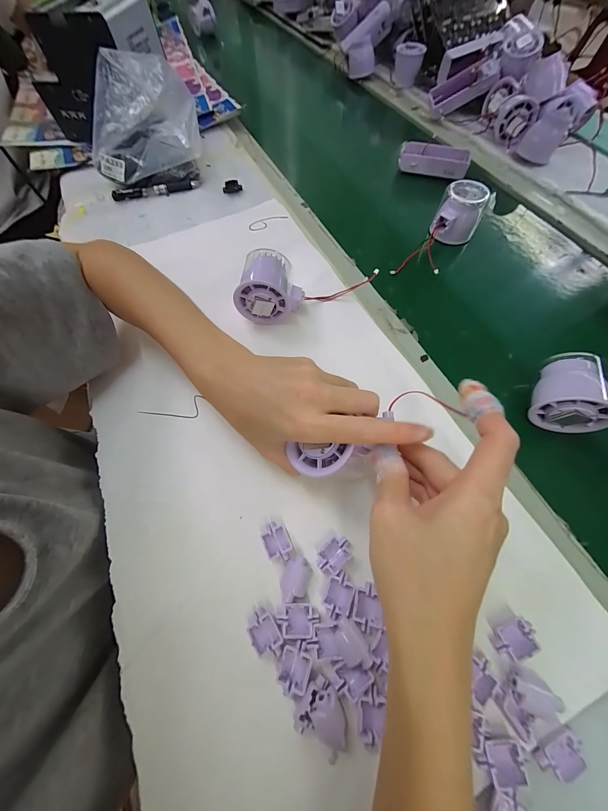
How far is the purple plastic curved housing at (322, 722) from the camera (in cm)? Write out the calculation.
Edges: (329, 681), (329, 761)
True size ≈ 4.9 cm
Apparent size = 761 - 681 = 80 px
Focal length ≈ 280 px
Distance from the camera = focal length · true size / apparent size = 280 · 4.9 / 80 = 17.1 cm
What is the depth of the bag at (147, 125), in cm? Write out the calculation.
Edges: (130, 51), (130, 185)
True size ≈ 20.1 cm
Apparent size = 185 - 51 = 134 px
Distance from the camera = focal length · true size / apparent size = 280 · 20.1 / 134 = 42.0 cm
